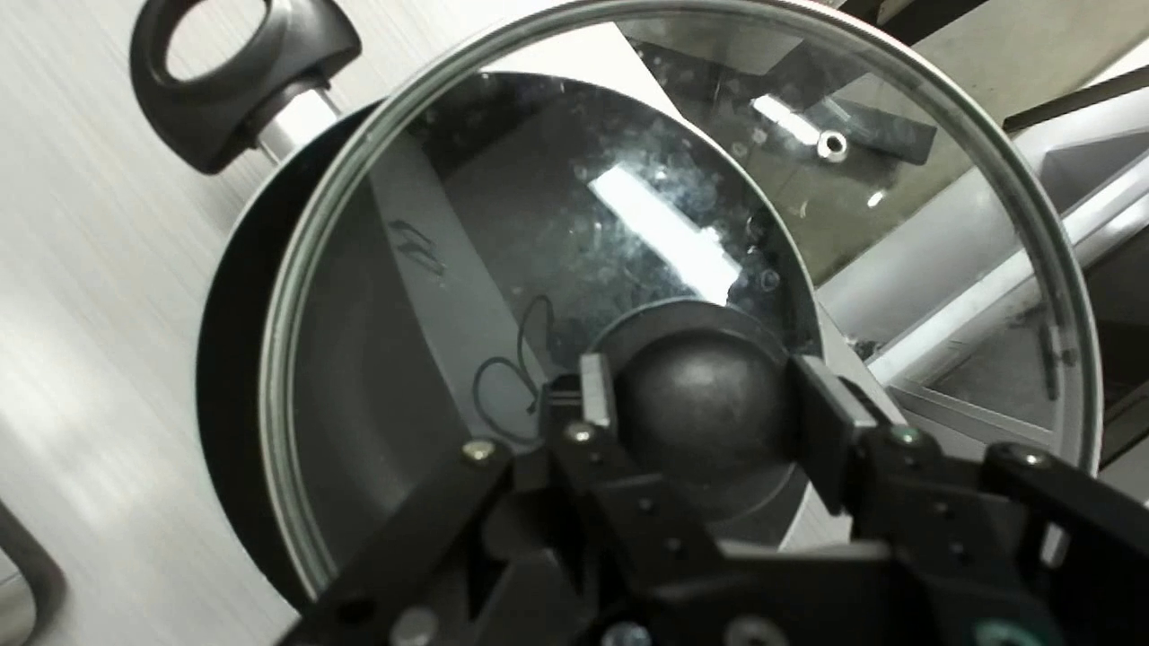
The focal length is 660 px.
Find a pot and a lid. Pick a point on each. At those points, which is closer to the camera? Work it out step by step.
Pot: pixel (235, 359), depth ≈ 26.3 cm
Lid: pixel (665, 233), depth ≈ 20.6 cm
Depths: 20.6 < 26.3
Closer to the camera: lid
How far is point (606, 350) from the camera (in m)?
0.175
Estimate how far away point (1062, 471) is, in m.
0.114
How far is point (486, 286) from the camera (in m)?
0.208
